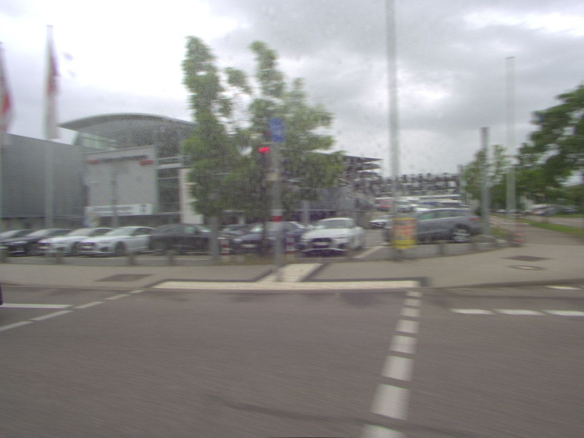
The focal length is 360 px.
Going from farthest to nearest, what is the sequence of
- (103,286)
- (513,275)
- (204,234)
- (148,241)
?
(148,241), (204,234), (103,286), (513,275)

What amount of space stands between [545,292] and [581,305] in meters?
1.15

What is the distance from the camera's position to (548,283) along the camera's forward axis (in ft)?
24.0

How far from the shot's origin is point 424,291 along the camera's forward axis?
7085mm

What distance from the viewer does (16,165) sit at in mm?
43794

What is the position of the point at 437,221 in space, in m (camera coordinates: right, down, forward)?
(6.82, 0.12, 16.47)

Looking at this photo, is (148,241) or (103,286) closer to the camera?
(103,286)

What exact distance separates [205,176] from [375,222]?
114 feet

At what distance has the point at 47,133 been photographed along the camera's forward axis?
14.5 m

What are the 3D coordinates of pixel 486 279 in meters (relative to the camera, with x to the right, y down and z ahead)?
(4.30, 1.27, 7.71)

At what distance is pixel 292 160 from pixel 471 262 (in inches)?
231

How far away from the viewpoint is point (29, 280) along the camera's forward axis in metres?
10.3

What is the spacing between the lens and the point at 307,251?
13033mm

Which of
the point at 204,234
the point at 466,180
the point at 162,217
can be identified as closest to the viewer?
the point at 204,234

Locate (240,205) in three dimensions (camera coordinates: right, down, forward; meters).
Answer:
(-1.67, -0.43, 11.75)

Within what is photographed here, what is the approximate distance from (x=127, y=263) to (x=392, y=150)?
9681 mm

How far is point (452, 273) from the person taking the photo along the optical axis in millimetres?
8434

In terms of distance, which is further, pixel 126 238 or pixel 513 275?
pixel 126 238

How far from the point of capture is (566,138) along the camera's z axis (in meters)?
20.1

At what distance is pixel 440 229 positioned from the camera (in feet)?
53.8

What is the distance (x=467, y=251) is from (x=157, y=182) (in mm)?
30587

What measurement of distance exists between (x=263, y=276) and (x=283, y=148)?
360 centimetres

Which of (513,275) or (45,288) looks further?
(45,288)
